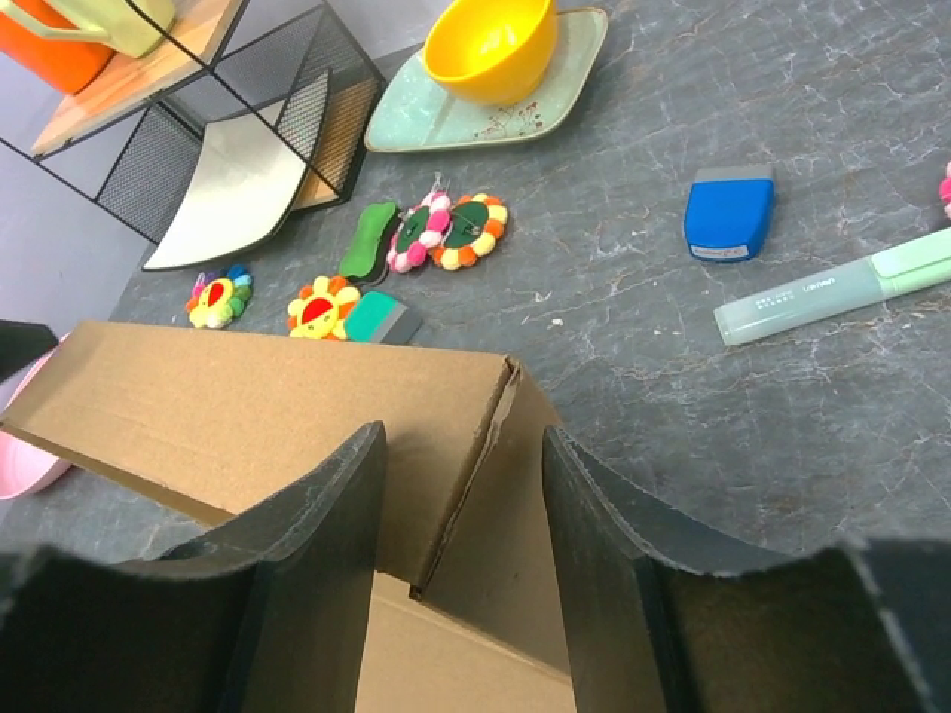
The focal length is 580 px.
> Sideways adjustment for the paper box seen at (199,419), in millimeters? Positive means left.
+90
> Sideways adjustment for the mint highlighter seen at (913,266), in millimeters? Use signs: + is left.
-202
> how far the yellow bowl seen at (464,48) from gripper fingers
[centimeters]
43.0
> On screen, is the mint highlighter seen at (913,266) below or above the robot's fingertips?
above
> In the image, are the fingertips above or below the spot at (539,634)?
above
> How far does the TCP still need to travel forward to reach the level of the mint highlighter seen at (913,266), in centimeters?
11.8
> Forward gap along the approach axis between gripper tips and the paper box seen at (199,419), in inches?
1.2
